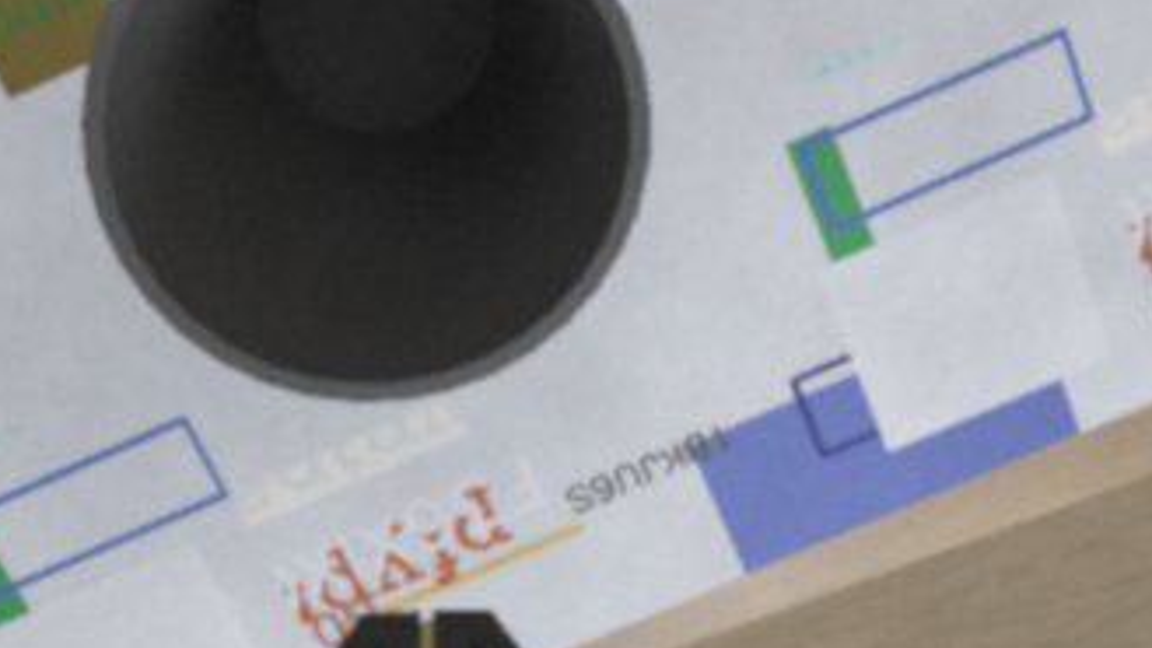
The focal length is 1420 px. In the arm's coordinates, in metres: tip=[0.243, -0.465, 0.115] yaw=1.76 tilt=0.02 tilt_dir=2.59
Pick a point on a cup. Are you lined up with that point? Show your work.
Cup: pixel (365, 124)
Going straight down, the gripper lands at: (404, 100)
Error right in the image ≈ -0.008 m
Error up in the image ≈ -0.005 m
Image right, in the arm's axes = (cos(yaw), sin(yaw)) = (cos(1.76), sin(1.76)) = (-0.188, 0.982)
Image up, in the arm's axes = (-sin(yaw), cos(yaw)) = (-0.982, -0.188)
Move = error right × image right + error up × image up = -0.008 × (-0.188, 0.982) + (-0.005) × (-0.982, -0.188) = (0.006, -0.007) m
Goal = tip + move = (0.243, -0.465) + (0.006, -0.007) = (0.249, -0.472) m
Length of the move = √(0.006² + (-0.007)²) = 0.009 m
Lined up (within 0.02 m)? 0.009 < 0.02, so yes
